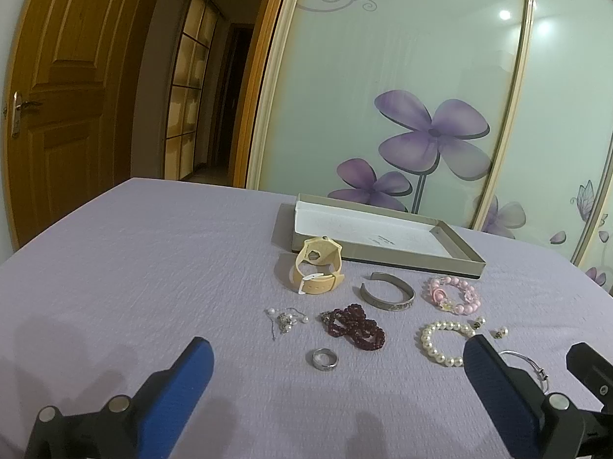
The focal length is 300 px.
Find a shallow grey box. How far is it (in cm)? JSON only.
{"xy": [369, 234], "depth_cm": 50.3}
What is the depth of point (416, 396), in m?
0.216
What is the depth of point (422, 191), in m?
0.992
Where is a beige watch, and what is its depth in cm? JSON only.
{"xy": [320, 251], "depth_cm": 36.1}
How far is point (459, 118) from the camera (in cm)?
88.0
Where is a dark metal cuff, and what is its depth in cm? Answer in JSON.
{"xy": [394, 280], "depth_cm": 37.2}
